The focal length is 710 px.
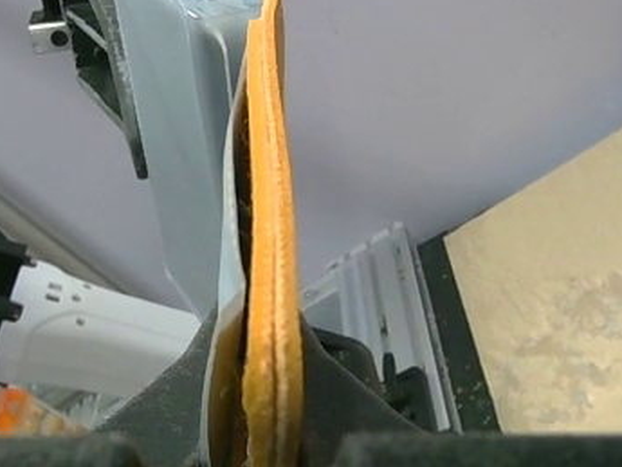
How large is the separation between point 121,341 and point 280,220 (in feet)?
1.14

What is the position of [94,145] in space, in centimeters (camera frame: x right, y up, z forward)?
(-21.5, 8.7, 68.7)

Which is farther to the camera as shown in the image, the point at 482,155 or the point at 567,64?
the point at 482,155

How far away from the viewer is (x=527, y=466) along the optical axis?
3.5 centimetres

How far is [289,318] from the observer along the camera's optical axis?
0.285 ft

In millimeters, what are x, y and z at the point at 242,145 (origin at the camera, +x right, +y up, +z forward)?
(-11, 14, 115)

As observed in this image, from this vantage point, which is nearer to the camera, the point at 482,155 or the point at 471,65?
the point at 471,65

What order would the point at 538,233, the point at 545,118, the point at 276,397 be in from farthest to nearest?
the point at 545,118 → the point at 538,233 → the point at 276,397

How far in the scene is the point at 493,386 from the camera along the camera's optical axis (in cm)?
57.0

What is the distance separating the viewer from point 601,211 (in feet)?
2.01

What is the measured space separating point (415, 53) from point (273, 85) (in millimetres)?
568

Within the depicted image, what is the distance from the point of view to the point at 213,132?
0.13 metres

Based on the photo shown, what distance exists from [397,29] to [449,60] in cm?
5.8

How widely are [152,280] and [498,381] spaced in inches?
15.91

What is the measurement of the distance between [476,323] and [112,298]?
12.96 inches

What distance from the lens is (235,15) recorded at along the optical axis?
0.386ft

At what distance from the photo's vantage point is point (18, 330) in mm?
391

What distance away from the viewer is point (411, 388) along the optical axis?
23.89 inches

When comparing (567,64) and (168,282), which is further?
(168,282)

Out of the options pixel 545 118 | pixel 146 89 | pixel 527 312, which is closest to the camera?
pixel 146 89

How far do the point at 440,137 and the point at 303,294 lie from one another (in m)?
0.24

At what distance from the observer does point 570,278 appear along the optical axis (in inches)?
23.11

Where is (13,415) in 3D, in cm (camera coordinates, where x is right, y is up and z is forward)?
(-34.0, -20.8, 78.4)
